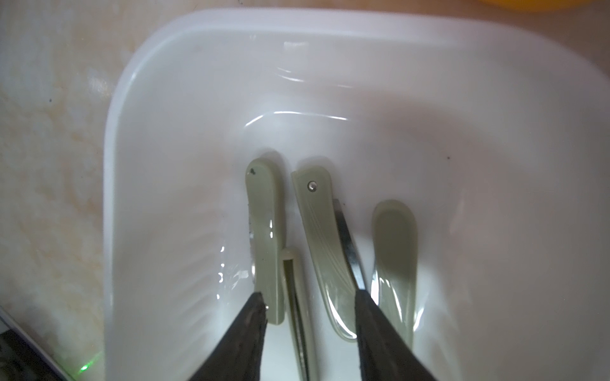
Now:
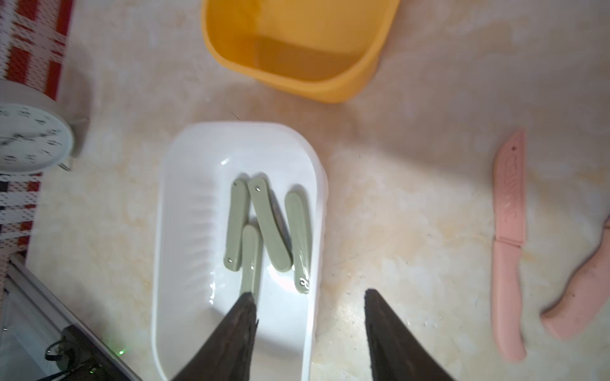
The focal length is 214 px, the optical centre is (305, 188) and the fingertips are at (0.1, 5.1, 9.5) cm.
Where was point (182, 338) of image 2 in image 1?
out of view
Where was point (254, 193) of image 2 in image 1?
[302, 194]
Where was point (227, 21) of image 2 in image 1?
out of view
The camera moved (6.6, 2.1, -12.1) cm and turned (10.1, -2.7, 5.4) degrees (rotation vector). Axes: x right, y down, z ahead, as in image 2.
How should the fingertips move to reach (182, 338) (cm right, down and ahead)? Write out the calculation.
Same point in image 1: out of view, so can't triangulate
Depth ~ 23.3 cm
Right of the camera ~ -13.5 cm
Down from the camera ~ 15.3 cm
From the fingertips = (right, down, depth) - fingertips = (-13.5, 15.3, 23.3) - (0.1, 5.1, 9.5) = (-13.6, 10.2, 13.8) cm
Between the fingers? no
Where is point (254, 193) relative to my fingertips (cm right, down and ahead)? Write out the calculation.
Same point in image 1: (302, 194)
Lens distortion: small
Corrected for the turn = (302, 194) rotated by (-10.1, 2.7, -5.4) degrees = (315, 232)
Shift in x = 315 - 254 = 61 px
Pixels from centre = 315 - 305 = 10 px
Depth = (focal length * move right - pixels from centre * move ahead) / shift = (214 * 6.6 - 10 * (-12.1)) / 61 = (1412.4 - (-121)) / 61 = 1533.4 / 61 = 25.1 cm
Right of the camera = (x - centre x) * depth / focal length = (254 - 305) * 25.1 / 214 = -6.0 cm
Down from the camera = (y - centre y) * depth / focal length = (193 - 188) * 25.1 / 214 = 0.6 cm
From the fingertips = (right, down, depth) - fingertips = (-6.0, 0.6, 25.1) - (0.1, 5.1, 9.5) = (-6.1, -4.5, 15.6) cm
Between the fingers? no
